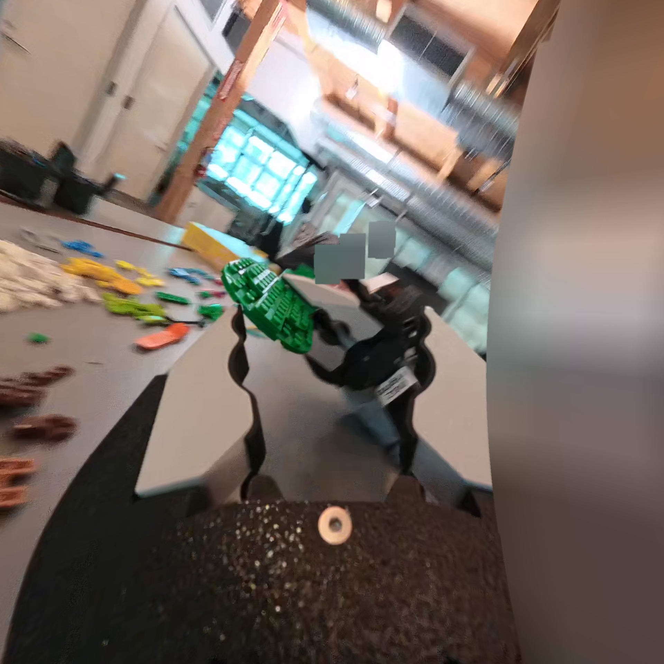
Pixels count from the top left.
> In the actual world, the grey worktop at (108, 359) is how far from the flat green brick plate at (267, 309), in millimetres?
The grey worktop at (108, 359) and the flat green brick plate at (267, 309) sit about 191 mm from each other.
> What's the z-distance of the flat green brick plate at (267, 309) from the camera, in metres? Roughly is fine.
The flat green brick plate at (267, 309) appears at a camera distance of 0.13 m.
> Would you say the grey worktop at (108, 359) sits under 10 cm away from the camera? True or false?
False.
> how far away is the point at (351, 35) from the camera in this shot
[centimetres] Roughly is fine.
The point at (351, 35) appears at a camera distance of 242 cm.
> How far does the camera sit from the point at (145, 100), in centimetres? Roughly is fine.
The point at (145, 100) sits 376 cm from the camera.
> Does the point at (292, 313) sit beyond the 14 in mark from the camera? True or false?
False.
